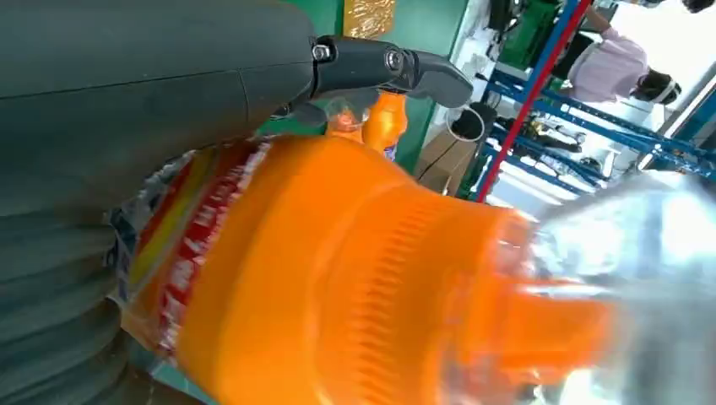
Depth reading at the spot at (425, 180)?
about 96.8 cm
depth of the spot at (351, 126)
about 48.4 cm
